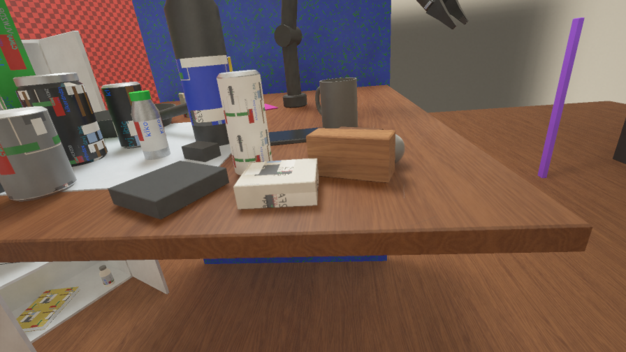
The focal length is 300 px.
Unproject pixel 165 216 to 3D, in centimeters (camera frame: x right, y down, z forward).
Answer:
(-15.4, 4.3, 30.9)

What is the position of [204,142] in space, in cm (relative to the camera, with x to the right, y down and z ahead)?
(-18.3, -5.6, 49.8)

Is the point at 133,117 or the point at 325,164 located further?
the point at 133,117

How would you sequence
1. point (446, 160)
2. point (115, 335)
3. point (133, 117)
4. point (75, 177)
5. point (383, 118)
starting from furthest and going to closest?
point (115, 335)
point (383, 118)
point (133, 117)
point (75, 177)
point (446, 160)

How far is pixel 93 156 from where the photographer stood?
0.520 meters

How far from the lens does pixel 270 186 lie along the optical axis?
0.305 m

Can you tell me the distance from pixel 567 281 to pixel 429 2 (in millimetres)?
1449

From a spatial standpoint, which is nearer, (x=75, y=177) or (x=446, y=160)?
(x=446, y=160)

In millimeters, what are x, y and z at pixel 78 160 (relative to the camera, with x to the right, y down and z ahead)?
(-399, -27, 504)

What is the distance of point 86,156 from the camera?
51.0 cm

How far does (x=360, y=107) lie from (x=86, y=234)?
666 millimetres

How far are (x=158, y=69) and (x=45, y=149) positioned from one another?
1050 millimetres

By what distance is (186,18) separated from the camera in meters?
0.471

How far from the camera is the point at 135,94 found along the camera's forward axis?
472mm

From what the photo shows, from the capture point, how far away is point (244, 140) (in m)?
0.374

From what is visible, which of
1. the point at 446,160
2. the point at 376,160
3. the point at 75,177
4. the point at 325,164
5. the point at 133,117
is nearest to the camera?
the point at 376,160

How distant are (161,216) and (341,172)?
0.206m

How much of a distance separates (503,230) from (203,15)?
509 millimetres

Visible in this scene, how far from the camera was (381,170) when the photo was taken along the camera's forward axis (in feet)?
1.126

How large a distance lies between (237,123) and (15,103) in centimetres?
43.2

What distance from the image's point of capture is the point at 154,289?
60.11 inches

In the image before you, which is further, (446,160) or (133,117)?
(133,117)

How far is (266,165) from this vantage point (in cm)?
35.6
